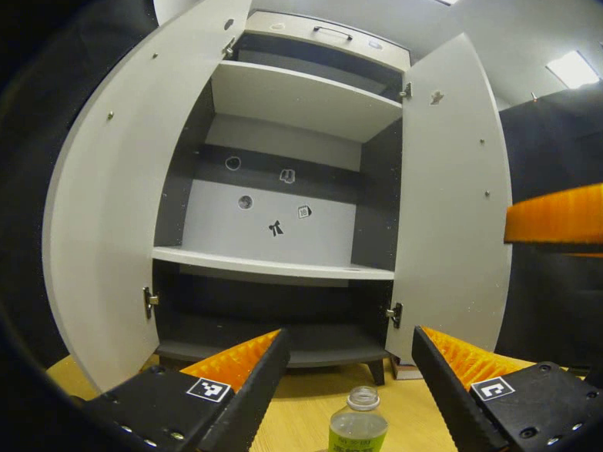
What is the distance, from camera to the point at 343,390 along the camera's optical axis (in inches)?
18.68

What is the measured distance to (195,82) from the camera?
324 mm

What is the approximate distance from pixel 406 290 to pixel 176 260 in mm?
409

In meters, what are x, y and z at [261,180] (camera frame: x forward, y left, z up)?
(0.672, 0.114, 0.139)

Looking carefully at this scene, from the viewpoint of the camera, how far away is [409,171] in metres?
0.467

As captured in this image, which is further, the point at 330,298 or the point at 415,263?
the point at 330,298

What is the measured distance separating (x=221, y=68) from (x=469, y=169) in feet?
1.778

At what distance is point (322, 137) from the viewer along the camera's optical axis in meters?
0.716

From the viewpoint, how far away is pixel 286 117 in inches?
25.22

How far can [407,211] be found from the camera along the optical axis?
46.0cm

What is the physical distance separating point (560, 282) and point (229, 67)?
1.109 meters

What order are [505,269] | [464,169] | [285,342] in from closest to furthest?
[285,342], [505,269], [464,169]

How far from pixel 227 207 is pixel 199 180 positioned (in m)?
0.118

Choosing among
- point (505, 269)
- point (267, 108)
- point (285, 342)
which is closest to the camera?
point (285, 342)

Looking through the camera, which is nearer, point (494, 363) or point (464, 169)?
point (494, 363)

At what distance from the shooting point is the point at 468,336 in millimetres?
260

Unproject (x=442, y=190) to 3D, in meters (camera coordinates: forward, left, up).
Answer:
(0.363, -0.231, 0.068)

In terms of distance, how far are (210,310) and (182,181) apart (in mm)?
380

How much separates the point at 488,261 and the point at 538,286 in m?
0.576

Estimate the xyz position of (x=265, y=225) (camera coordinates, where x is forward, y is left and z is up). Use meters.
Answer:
(0.675, 0.100, 0.002)

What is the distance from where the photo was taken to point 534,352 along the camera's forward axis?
0.423 metres

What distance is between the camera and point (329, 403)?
16.39 inches
